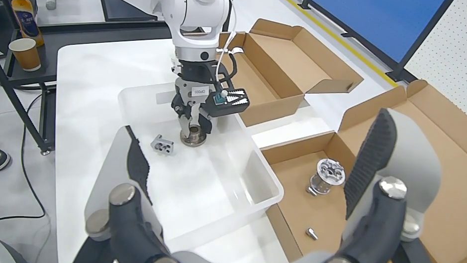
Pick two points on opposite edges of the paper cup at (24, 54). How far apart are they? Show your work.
Real span ≈ 11.4 cm
Opposite edges: (21, 38), (28, 71)
Span in pixels = √((28 - 21)² + (71 - 38)²) = 34 px
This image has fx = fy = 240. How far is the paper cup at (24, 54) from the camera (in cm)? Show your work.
Depth = focal length × real span / span in pixels = 240 × 11.4 / 34 = 80.5 cm
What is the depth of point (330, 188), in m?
0.466
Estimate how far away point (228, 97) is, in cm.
39.1
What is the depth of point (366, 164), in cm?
9.2
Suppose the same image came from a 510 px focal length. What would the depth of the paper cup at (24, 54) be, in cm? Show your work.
Depth = focal length × real span / span in pixels = 510 × 11.4 / 34 = 171.0 cm
